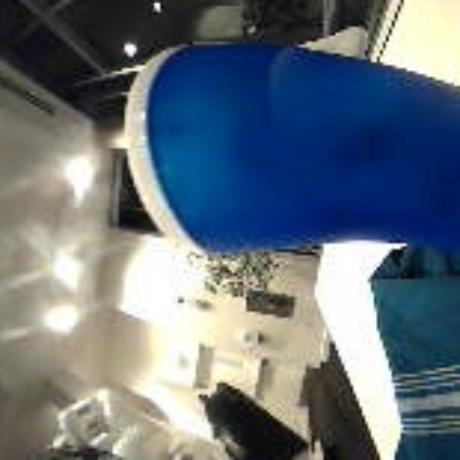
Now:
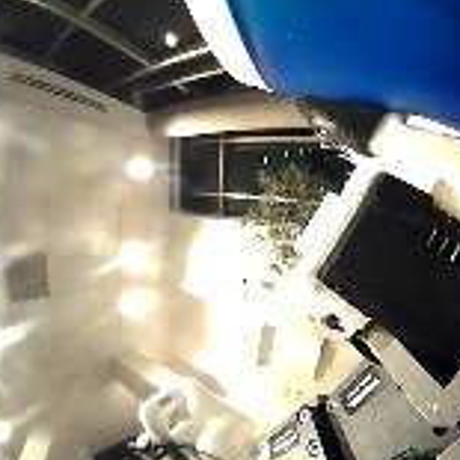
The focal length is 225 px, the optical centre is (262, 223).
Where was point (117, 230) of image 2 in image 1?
[52, 238]
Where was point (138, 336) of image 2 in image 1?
[71, 355]
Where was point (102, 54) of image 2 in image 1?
[61, 55]
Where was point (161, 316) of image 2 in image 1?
[95, 335]
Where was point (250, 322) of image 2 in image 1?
[186, 343]
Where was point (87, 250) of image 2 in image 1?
[20, 259]
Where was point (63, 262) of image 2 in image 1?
out of view
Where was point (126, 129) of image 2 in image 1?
[70, 135]
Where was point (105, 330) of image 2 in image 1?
[38, 345]
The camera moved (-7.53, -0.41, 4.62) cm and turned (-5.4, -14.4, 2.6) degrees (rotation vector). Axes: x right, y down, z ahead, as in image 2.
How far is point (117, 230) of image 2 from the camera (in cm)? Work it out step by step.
Same point in image 1: (52, 238)
Lens distortion: too large to triangulate
Depth by eye ≈ 325.1 cm
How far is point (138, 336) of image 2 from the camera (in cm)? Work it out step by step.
Same point in image 1: (71, 355)
Lens distortion: too large to triangulate
Depth by eye ≈ 357.9 cm
